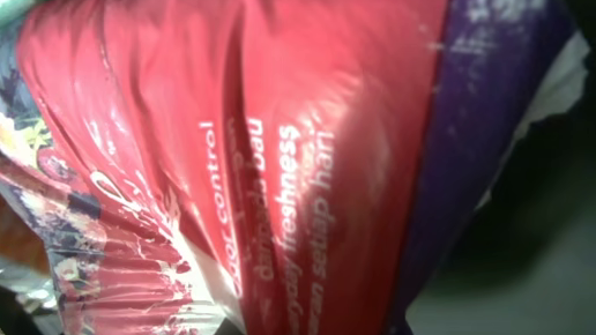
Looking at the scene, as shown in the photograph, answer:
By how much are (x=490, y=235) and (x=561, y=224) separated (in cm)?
2.2

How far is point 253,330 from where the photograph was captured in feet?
0.205

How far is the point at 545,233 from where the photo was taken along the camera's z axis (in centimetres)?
12.0

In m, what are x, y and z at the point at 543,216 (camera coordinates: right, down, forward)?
(0.077, 0.015, 0.118)

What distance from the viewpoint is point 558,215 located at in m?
0.116

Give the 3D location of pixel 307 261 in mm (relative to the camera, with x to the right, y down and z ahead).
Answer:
(2, 17, 67)

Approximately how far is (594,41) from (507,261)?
76mm

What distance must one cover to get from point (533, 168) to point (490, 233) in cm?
3.0

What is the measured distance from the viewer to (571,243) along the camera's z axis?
0.386 feet

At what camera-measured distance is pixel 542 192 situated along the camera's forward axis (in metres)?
0.115

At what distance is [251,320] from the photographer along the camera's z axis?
0.068 m

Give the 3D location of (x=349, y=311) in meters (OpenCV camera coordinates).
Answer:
(0.009, 0.025, 0.065)

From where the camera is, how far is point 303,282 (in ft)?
0.220

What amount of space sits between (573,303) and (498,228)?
0.035 m

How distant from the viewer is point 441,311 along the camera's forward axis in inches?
6.60

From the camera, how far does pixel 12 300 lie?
151 millimetres
